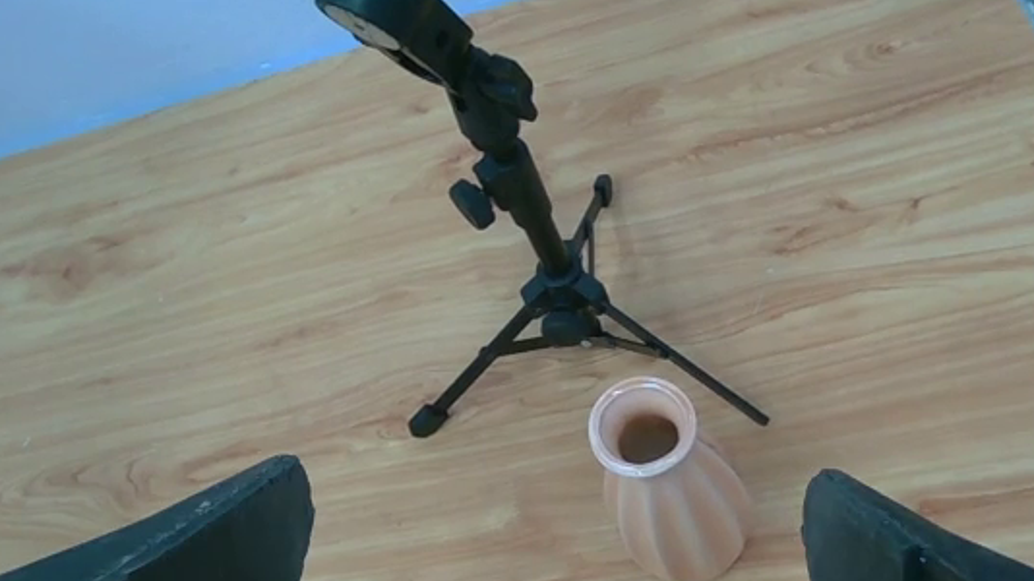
- Is the peach vase at pixel (676, 496) small enough across to fit a 110mm opening?
- yes
